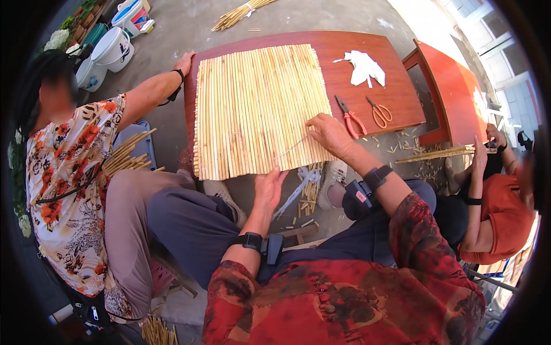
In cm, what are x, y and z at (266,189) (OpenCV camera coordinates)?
(-2.3, 4.3, 41.2)

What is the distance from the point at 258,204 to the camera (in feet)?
1.33

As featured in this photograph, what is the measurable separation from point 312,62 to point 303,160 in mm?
335

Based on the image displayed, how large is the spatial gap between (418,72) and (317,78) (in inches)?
35.09

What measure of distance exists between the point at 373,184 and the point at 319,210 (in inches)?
15.35

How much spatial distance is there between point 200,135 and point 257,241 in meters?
0.31

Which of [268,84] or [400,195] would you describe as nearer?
[400,195]

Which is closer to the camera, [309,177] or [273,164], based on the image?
[273,164]

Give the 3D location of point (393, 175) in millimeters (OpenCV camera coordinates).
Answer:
(231, 9, 294)

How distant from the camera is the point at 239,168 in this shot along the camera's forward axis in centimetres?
44.4

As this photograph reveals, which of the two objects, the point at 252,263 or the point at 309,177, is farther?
the point at 309,177

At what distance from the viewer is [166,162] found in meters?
0.70

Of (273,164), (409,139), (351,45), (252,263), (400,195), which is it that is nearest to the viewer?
(400,195)

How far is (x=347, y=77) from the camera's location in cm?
52.4

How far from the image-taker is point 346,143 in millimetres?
357

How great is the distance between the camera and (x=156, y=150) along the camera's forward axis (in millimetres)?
699

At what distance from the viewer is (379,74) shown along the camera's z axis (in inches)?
19.87

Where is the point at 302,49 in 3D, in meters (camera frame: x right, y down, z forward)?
(0.093, -0.420, 0.502)

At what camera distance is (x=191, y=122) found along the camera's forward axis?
466 mm

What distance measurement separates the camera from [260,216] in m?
0.39

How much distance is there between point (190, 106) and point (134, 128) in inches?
19.20

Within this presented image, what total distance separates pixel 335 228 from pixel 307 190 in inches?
8.57

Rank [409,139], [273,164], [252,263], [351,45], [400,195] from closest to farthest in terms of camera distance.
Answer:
[400,195] → [252,263] → [273,164] → [351,45] → [409,139]
